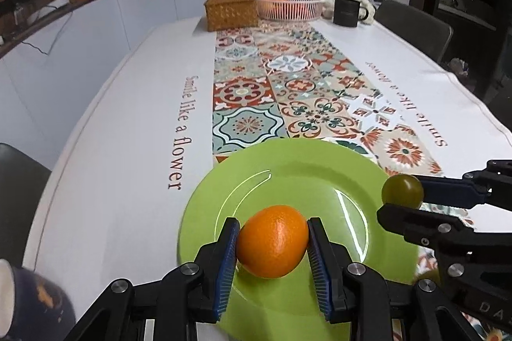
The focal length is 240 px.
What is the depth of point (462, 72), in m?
1.533
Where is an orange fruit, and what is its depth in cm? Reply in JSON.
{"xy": [272, 240], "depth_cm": 9.5}
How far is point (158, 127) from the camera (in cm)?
33.4
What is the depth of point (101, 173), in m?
0.276
